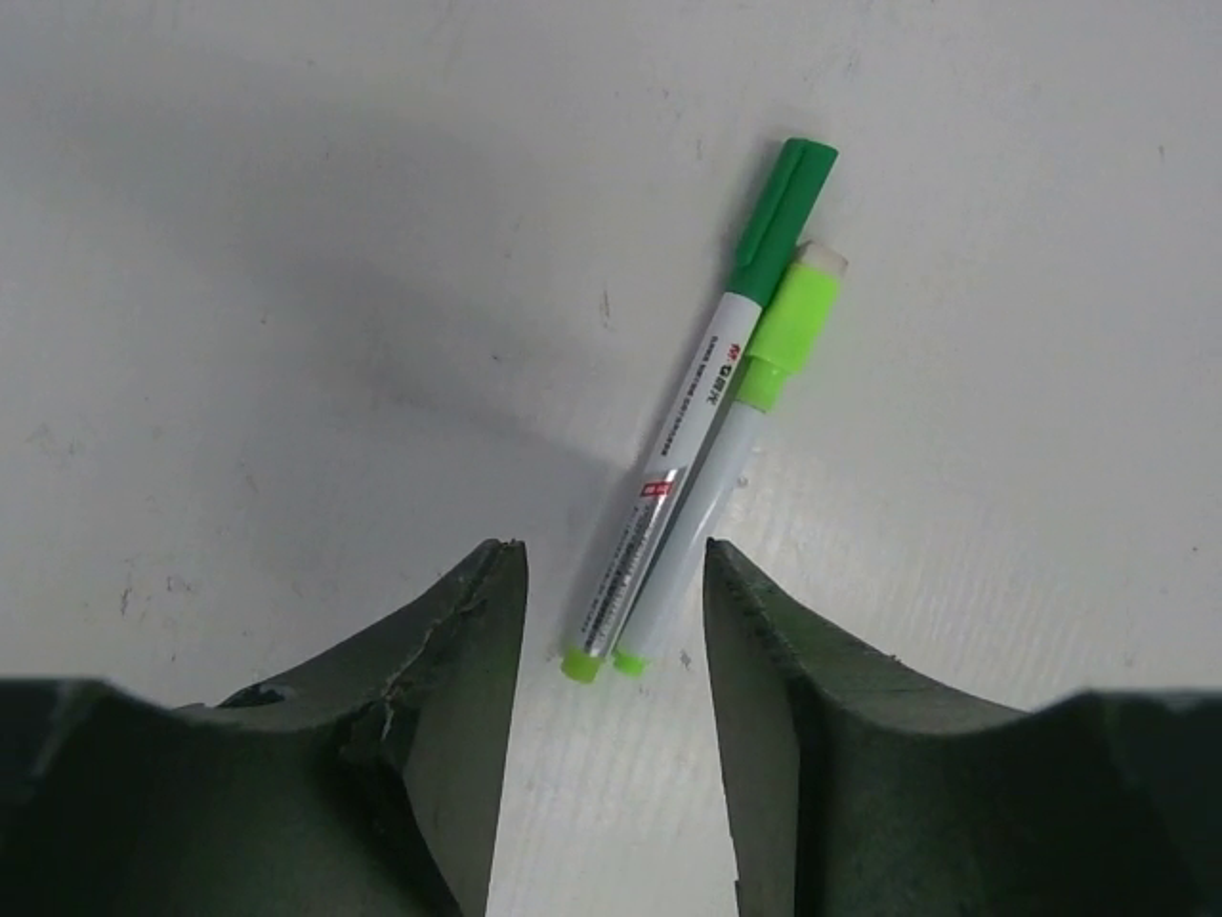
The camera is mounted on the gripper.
- estimated width of the green cap located at (804, 163): 1.2 centimetres
- the green cap located at (804, 163) camera depth: 17.5 centimetres
